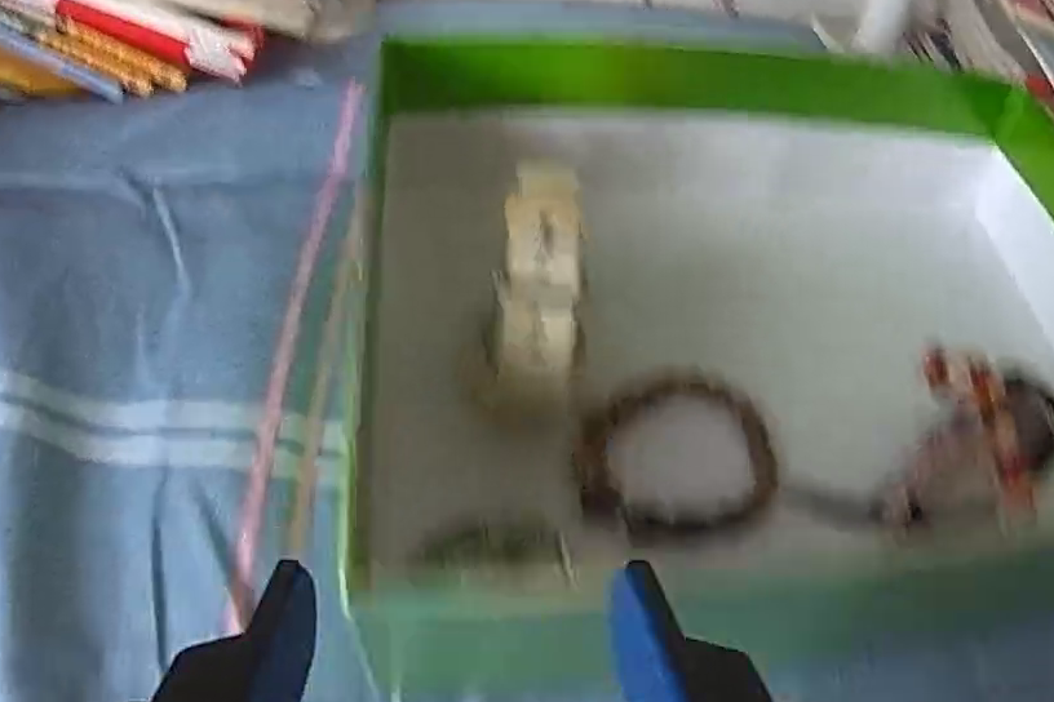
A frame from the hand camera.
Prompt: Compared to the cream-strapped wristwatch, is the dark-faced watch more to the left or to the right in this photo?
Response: Right.

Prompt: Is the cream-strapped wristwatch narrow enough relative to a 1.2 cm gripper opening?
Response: No.

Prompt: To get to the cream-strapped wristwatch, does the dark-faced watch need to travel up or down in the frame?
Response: Up.

